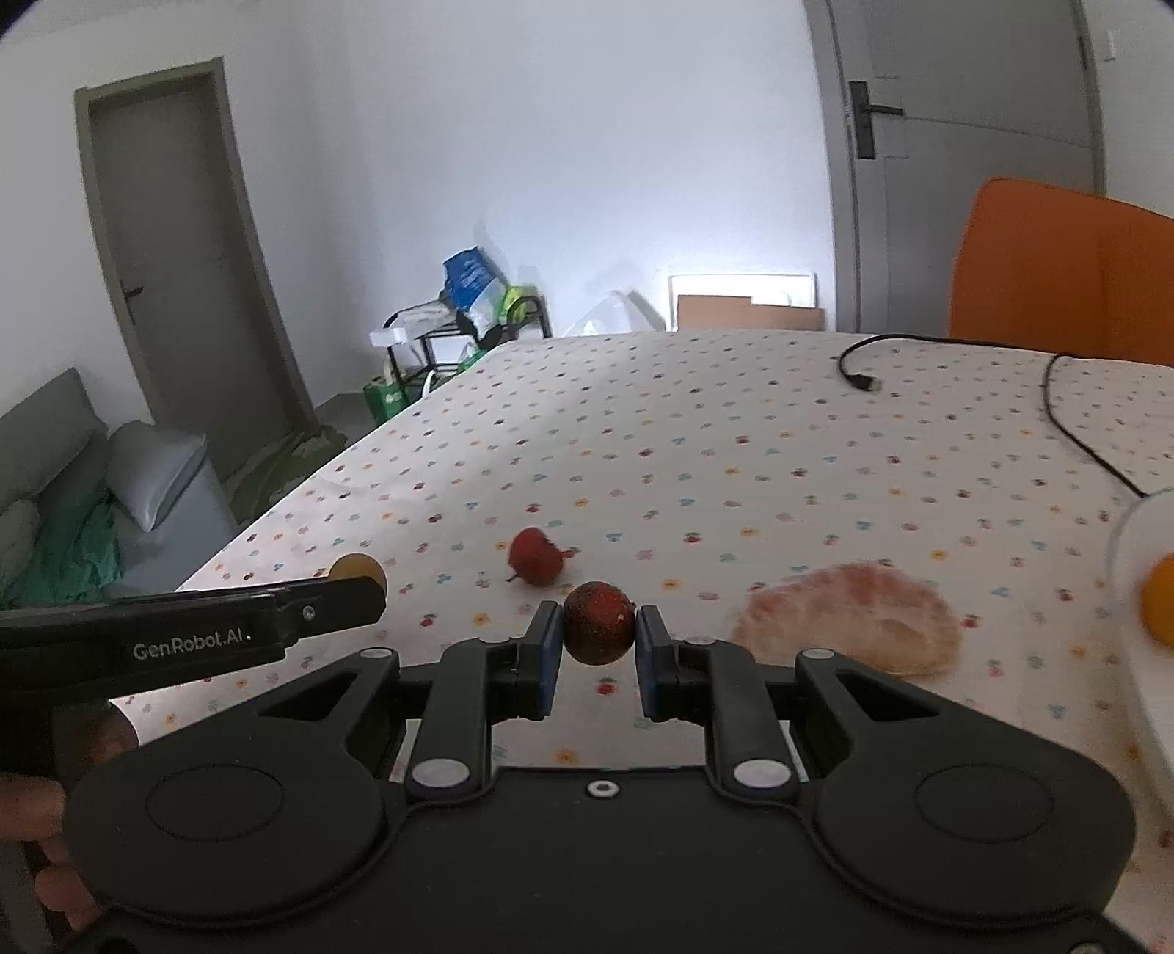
[request] Does the dark red fruit located at (536, 558) measure less than 10 mm from side to side?
a) No
b) Yes
[reply] a
[request] So how far away from us is the dark red fruit located at (536, 558) in this picture?
a) 228 mm
b) 160 mm
c) 325 mm
[reply] a
